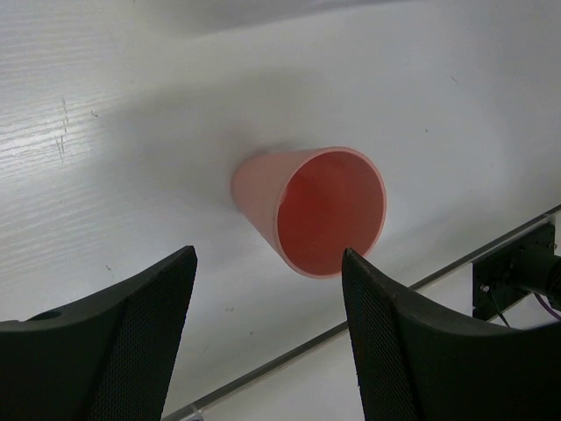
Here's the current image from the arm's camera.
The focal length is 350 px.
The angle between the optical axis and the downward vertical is 28°.
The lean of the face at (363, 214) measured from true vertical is 11°.
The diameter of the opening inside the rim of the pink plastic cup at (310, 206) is 8.0 cm.
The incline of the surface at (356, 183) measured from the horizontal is 76°.
